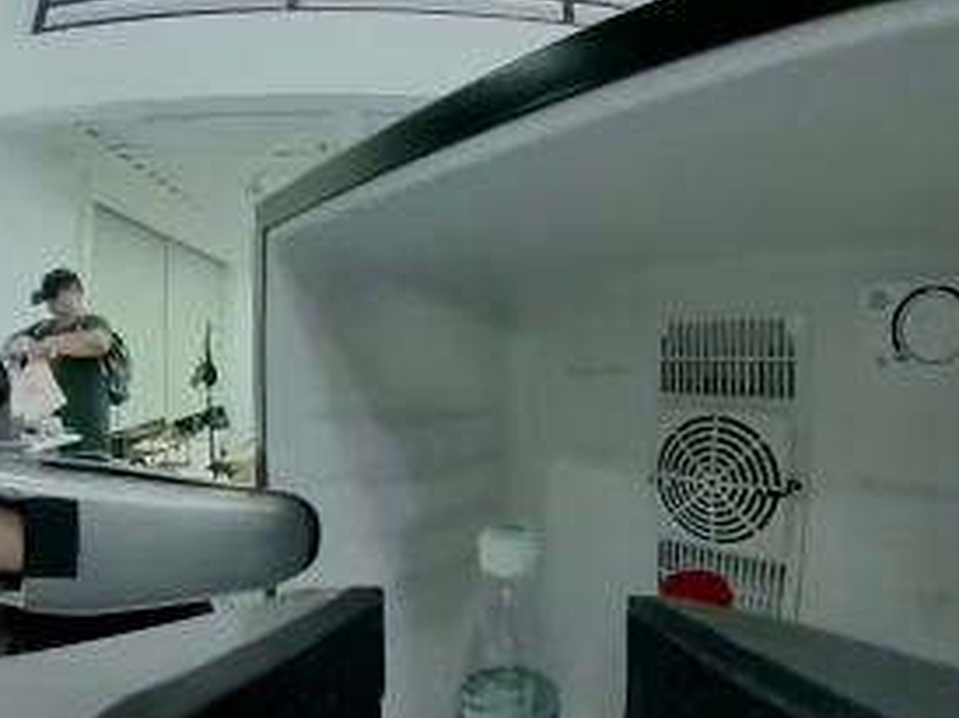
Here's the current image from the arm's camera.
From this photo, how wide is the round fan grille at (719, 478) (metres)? 0.079m
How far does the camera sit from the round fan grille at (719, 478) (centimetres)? 29.5cm
